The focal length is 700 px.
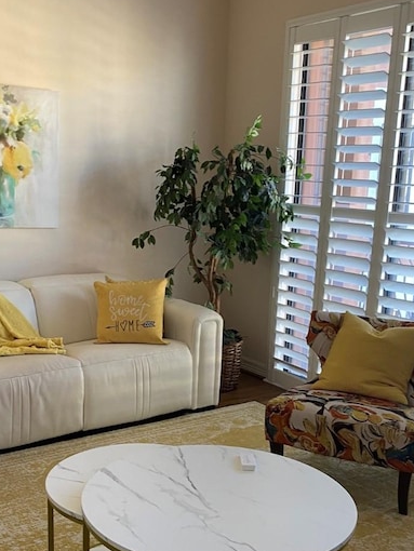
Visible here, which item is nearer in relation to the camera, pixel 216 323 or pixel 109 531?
pixel 109 531

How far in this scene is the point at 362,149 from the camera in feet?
13.2

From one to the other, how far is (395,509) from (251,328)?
2.20 meters

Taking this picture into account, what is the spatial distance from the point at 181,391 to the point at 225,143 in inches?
80.3

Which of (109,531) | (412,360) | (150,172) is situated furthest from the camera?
(150,172)

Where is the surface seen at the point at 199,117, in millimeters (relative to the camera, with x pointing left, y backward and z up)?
(58, -5065, 1105)

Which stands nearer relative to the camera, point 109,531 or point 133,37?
point 109,531

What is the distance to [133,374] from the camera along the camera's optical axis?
12.4ft

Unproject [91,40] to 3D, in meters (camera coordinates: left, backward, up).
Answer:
(0.72, -4.49, 1.45)

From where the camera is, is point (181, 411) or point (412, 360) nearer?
point (412, 360)

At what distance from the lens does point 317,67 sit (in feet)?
14.3

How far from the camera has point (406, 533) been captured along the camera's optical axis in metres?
2.78

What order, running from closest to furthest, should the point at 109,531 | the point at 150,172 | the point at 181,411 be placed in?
the point at 109,531 → the point at 181,411 → the point at 150,172

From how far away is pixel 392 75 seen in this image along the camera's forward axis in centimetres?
386

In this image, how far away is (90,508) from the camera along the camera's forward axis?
1.93 m

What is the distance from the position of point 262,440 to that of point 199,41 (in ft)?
9.22

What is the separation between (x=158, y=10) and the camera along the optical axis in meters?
4.76

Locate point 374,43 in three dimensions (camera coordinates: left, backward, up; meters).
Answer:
(-0.90, -3.97, 1.24)

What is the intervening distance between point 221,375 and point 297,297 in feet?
2.29

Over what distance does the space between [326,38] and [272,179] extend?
86 centimetres

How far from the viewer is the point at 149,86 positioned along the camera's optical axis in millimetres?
4783

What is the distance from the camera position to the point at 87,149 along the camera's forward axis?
4.54 meters

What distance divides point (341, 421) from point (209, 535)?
134 centimetres
